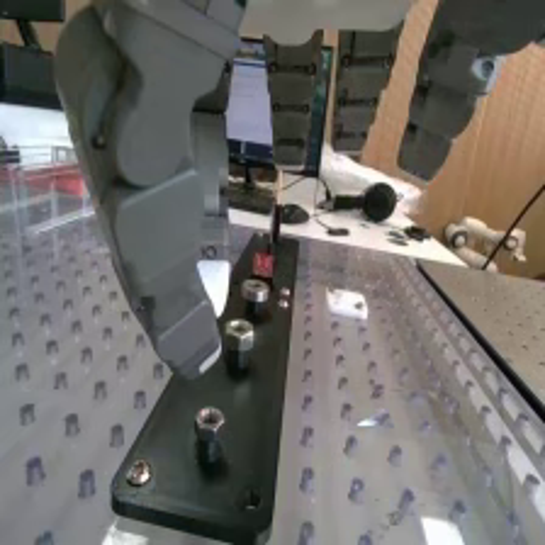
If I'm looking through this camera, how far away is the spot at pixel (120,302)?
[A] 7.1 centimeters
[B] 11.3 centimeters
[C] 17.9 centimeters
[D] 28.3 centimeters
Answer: D
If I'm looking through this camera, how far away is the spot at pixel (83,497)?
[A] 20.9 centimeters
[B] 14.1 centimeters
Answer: B
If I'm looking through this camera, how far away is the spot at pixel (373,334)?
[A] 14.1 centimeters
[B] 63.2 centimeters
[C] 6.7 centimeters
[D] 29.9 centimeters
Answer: D
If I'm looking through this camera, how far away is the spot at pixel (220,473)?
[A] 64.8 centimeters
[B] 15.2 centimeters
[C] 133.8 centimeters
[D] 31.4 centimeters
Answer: B
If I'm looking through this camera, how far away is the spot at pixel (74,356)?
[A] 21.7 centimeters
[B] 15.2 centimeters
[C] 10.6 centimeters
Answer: A
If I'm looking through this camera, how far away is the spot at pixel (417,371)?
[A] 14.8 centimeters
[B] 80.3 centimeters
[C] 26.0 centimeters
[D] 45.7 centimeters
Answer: C
